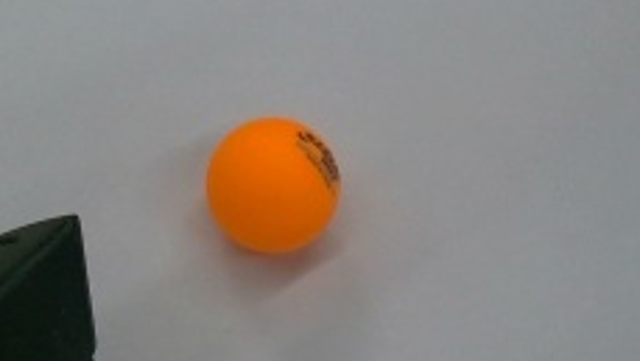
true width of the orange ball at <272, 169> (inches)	1.5
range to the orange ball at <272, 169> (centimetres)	16.7
